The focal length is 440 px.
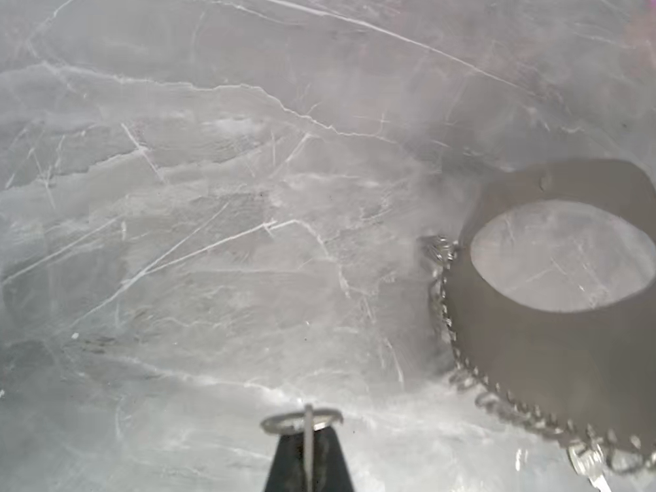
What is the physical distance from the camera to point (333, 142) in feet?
1.064

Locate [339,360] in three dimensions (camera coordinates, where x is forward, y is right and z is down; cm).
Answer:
(27.5, 0.6, 6.4)

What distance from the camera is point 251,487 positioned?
0.241 metres

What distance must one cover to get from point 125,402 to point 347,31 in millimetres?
307

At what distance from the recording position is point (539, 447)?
297 mm

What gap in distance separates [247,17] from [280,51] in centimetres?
3.9

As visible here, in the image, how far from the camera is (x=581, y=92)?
1.409 feet

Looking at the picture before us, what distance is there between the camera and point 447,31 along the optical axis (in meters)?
0.402

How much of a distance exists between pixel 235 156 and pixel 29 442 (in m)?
0.186

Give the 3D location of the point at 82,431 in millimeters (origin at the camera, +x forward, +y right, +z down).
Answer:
(225, -124, 86)

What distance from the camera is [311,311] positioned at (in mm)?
279

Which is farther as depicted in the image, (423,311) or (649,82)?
(649,82)

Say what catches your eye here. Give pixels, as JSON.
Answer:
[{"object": "dangling keyring", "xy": [593, 349]}]

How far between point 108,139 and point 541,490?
13.46 inches

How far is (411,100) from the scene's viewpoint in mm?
361

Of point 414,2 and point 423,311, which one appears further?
point 414,2

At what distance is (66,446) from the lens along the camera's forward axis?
221 mm

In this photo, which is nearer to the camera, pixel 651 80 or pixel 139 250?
pixel 139 250
